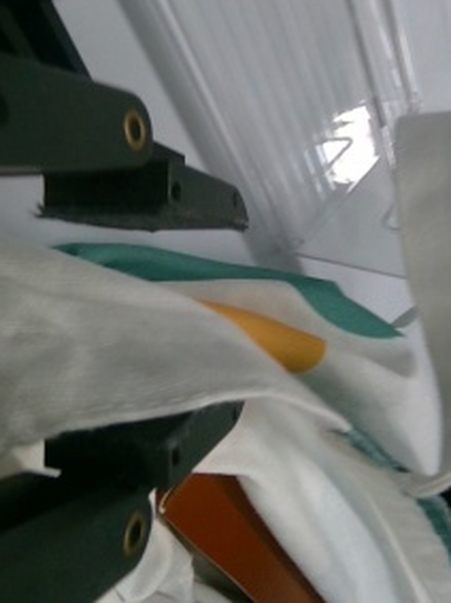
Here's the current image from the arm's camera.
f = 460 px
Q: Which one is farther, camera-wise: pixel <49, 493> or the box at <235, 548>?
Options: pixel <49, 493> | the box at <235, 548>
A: the box at <235, 548>
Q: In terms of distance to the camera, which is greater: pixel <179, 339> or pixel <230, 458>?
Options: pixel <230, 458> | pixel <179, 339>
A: pixel <230, 458>
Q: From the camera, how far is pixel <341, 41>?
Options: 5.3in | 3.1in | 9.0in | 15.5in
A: 9.0in
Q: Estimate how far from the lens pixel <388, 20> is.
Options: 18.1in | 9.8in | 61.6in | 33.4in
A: 9.8in
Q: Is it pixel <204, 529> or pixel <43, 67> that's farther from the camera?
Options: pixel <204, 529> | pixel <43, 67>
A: pixel <204, 529>
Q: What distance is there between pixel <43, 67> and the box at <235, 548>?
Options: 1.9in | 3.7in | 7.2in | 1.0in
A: 7.2in
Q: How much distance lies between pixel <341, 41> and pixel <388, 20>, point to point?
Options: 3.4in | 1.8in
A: 1.8in
